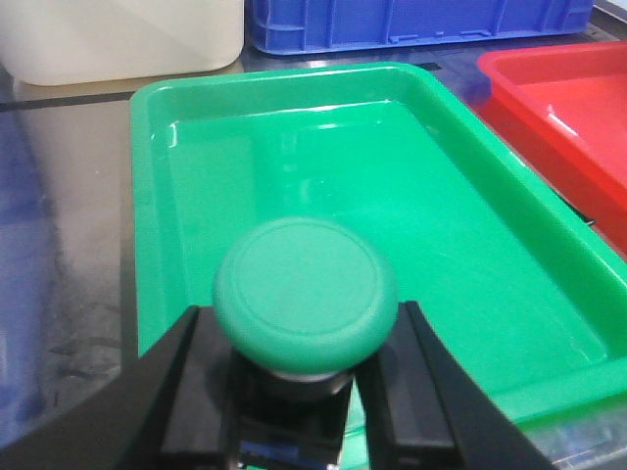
<question>Hey, can you tell me whether the large blue bin @ x=286, y=26 is closer to the camera or farther from it than the green button?</question>
<answer>Farther.</answer>
<question>So the gripper opens to 15 mm. Is the green button narrow enough for it? Reply YES or NO.</question>
<answer>NO.</answer>
<question>The green button remains still. In the picture, must the large blue bin @ x=286, y=26 travel down or up to get to it?</question>
<answer>Down.</answer>
